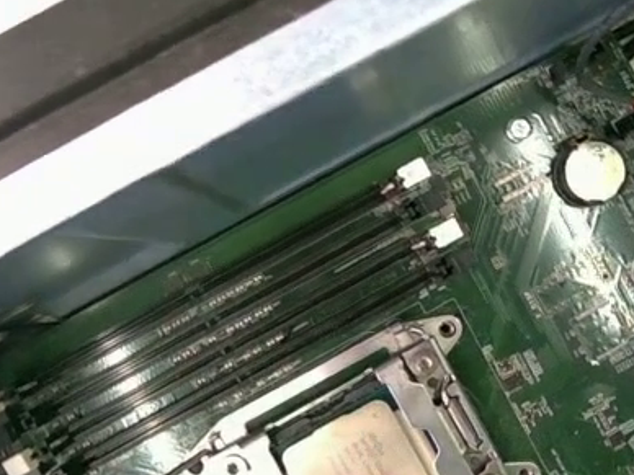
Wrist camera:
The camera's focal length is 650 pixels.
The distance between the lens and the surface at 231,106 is 6.4 cm.
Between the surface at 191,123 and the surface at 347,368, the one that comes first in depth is the surface at 191,123.
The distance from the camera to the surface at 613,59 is 21.1 cm.
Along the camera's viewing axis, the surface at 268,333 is 21.0 cm out.
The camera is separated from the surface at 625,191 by 21.0 cm.
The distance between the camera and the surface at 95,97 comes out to 6.4 cm.
